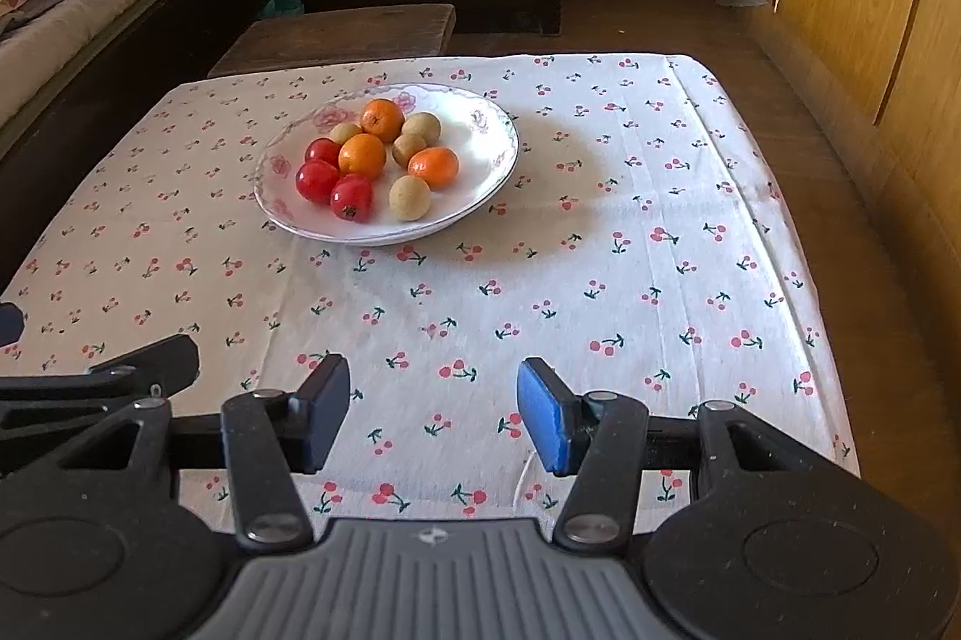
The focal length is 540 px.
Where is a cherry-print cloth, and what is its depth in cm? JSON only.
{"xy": [634, 254], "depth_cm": 31.6}
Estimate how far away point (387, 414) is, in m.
0.265
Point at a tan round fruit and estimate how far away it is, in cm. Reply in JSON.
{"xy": [409, 199], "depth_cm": 33.7}
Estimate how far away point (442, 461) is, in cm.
24.3
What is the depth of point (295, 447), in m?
0.091
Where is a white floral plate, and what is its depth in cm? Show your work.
Location: (477, 130)
Endpoints: (254, 186), (518, 142)
Apparent size = √((518 - 254)² + (186 - 142)²) = 268 px
Physical size ≈ 18.3 cm
Depth = focal length · physical size / apparent size = 540 · 18.3 / 268 = 36.9 cm
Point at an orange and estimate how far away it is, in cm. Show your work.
Location: (361, 156)
Endpoints: (340, 150), (385, 159)
Apparent size = √((385 - 340)² + (159 - 150)²) = 46 px
Physical size ≈ 3.3 cm
Depth = focal length · physical size / apparent size = 540 · 3.3 / 46 = 38.7 cm
